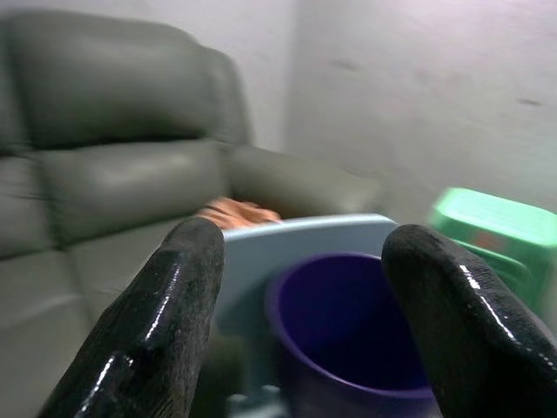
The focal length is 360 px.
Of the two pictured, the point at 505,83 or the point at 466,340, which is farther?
the point at 505,83

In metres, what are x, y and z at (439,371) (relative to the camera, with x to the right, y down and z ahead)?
(0.033, 0.034, 0.074)

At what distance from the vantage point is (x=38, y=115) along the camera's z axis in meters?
0.855

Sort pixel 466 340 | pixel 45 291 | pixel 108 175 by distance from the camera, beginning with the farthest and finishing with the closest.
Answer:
pixel 108 175 > pixel 45 291 > pixel 466 340

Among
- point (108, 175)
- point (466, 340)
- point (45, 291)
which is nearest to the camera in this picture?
point (466, 340)

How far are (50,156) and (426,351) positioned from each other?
1027 mm

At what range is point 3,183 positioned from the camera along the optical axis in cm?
82.6

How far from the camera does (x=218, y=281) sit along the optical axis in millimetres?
99

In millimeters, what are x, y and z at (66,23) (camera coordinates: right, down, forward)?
(-553, -479, 900)

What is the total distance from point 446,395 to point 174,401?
54 mm

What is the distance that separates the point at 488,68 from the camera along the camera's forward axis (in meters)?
0.973

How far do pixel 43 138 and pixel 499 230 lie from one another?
1098mm

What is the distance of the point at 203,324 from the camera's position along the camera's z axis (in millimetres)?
80

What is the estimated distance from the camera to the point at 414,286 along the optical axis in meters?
0.085

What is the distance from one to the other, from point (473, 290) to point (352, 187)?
0.874 meters

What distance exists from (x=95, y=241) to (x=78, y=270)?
0.106m

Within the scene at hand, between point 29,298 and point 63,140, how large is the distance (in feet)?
1.285

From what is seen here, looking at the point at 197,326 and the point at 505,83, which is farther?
the point at 505,83

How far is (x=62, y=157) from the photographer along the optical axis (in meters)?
0.894

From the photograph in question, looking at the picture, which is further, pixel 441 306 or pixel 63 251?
pixel 63 251

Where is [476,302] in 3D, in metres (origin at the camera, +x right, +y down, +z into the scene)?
(0.035, 0.017, 0.063)

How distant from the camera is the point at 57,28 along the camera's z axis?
878mm

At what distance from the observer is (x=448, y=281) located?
70mm
